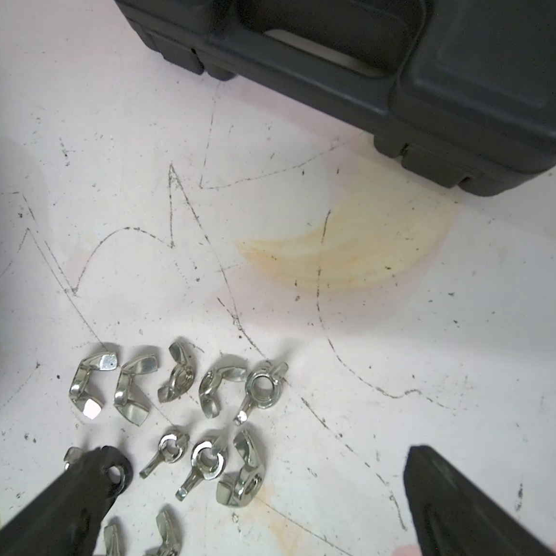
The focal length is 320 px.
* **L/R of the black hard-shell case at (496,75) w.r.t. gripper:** right
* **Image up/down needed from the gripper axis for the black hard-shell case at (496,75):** up
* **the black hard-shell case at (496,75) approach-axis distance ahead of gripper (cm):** 7.4
